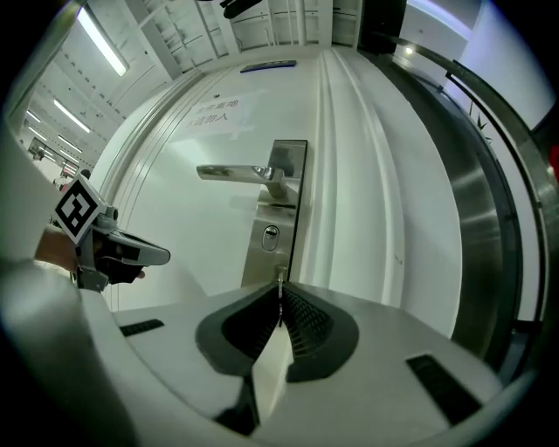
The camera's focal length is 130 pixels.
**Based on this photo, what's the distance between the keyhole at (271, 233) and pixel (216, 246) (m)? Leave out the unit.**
0.102

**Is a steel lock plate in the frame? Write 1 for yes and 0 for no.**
1

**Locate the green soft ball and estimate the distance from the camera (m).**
no green soft ball in view

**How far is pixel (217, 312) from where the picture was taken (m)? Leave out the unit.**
0.061

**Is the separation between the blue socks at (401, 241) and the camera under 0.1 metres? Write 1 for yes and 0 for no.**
not in view

